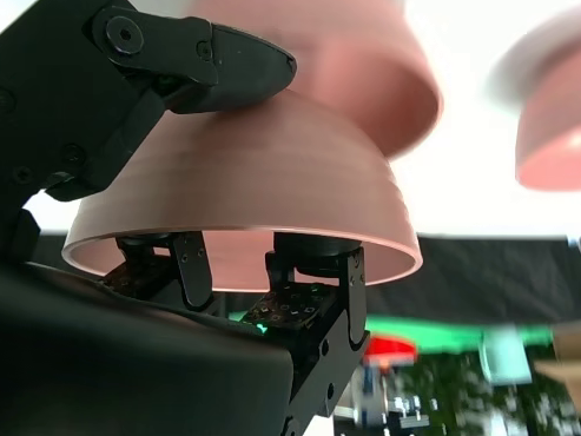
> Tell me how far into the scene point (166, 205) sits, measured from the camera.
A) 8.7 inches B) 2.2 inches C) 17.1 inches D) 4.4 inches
D
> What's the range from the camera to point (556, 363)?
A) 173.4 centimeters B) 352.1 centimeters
A
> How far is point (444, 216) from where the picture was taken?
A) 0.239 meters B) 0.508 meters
B
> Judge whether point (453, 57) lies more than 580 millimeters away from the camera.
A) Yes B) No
B
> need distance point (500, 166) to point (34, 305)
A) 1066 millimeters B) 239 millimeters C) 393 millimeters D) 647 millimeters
C
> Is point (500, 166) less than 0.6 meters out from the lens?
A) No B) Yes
B
